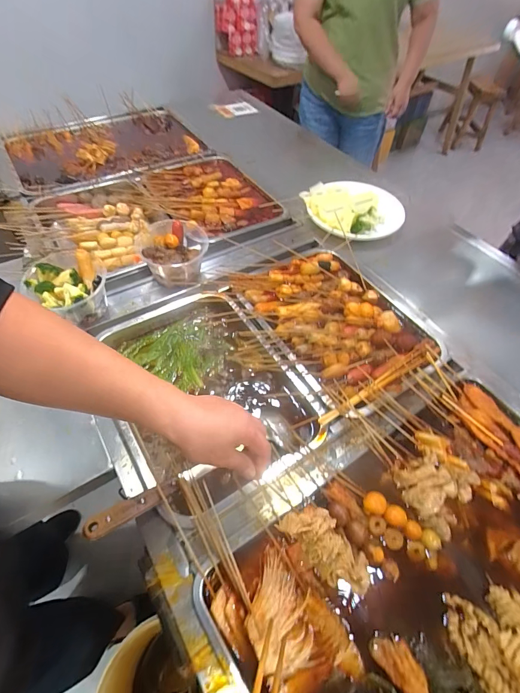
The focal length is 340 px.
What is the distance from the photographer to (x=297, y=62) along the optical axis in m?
1.718

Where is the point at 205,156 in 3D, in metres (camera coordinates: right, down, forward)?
(-0.173, -0.605, 1.095)

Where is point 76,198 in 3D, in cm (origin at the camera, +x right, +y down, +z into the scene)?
(-49.6, -40.1, 93.0)

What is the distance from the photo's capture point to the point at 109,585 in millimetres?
1066

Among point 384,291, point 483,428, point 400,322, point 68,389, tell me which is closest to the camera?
point 68,389

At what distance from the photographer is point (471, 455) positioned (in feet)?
1.805

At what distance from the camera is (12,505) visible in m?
0.483

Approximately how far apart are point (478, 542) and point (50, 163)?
1.373 metres

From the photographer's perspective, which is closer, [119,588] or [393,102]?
[119,588]

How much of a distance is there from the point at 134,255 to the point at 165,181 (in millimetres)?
323

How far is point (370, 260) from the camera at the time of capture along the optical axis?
2.794 feet

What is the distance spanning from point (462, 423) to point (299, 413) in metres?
0.274

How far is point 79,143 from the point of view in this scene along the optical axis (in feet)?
3.722

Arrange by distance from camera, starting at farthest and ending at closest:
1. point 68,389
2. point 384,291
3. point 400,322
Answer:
point 384,291
point 400,322
point 68,389

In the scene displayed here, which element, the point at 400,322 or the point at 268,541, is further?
the point at 400,322

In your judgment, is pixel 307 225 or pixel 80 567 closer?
pixel 307 225

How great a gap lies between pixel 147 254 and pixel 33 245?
30.5 cm

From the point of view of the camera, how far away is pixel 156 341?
0.682 m

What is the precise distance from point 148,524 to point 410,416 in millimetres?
445

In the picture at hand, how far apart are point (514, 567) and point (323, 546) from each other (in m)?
0.298

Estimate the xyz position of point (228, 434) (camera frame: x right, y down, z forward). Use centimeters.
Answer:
(-3.4, 9.7, 37.7)

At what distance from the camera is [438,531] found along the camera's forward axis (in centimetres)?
48.3

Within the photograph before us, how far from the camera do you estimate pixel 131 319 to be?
26.50 inches
